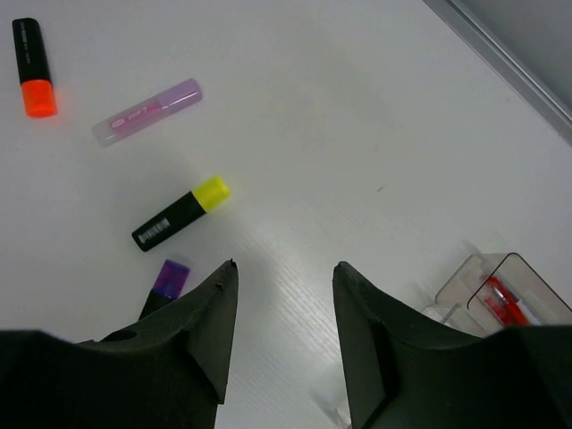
How long would a straight line from the pink highlighter near (123, 124) to the orange highlighter near (34, 79) be? A rough figure will do.

About 0.10 meters apart.

Could you tell me how long the pink highlighter near (123, 124) is in the real world? A rough figure will do.

My estimate is 0.12 meters.

Am I right that the pink highlighter near (123, 124) is wider than 0.011 meters? (Y/N)

Y

what is distance of the pink highlighter near (123, 124) to the camera
A rough figure will do.

I'd estimate 0.36 meters.

